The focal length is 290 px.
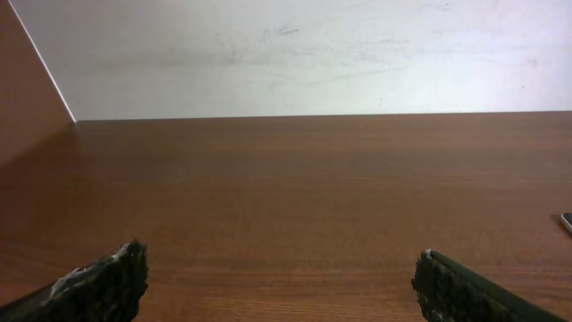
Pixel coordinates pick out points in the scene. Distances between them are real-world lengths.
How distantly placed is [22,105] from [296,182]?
1.870 ft

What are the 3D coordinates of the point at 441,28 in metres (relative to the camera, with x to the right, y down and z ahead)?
(0.276, -0.238, 0.514)

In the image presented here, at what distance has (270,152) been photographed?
19.87 inches

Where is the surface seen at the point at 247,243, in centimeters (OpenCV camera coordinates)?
(-4.5, 9.4, 33.1)

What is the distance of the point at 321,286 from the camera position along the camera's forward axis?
0.279 meters

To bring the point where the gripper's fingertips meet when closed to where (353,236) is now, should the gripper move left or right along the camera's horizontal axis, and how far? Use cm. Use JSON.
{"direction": "right", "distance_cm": 7.7}

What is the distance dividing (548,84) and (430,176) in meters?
0.359

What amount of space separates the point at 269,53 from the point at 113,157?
1.149 ft

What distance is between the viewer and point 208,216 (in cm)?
37.4

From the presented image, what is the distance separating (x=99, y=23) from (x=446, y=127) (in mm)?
698

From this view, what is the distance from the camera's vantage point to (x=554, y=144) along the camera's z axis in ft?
1.541

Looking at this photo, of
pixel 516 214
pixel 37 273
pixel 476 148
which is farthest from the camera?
pixel 476 148

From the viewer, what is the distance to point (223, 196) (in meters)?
0.409

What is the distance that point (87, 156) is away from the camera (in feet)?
1.758

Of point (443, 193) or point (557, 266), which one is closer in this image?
point (557, 266)

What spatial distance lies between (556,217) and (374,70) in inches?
14.27

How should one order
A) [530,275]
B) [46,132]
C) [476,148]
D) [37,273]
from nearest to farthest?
[530,275], [37,273], [476,148], [46,132]

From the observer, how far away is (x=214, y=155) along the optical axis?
1.674 ft

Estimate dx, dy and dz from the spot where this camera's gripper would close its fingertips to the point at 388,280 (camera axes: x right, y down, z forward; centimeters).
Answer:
(10.0, 8.2, 18.5)

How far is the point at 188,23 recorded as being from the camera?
0.549 meters

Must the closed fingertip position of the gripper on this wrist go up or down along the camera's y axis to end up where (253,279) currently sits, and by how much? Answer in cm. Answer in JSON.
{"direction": "down", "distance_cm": 8.4}

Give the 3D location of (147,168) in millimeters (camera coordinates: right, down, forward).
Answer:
(-234, 12, 486)

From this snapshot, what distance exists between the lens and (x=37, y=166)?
511mm

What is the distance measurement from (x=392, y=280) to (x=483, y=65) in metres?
0.476

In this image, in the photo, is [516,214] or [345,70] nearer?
[516,214]

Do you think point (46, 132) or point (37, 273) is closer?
point (37, 273)

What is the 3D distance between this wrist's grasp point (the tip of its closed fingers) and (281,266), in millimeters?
221
